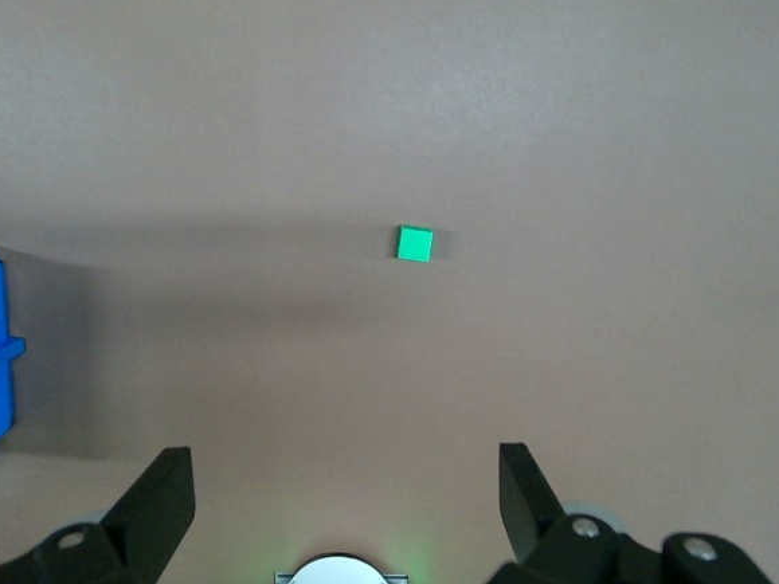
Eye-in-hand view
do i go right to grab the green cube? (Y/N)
Y
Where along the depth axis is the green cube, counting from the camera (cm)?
~58.4cm
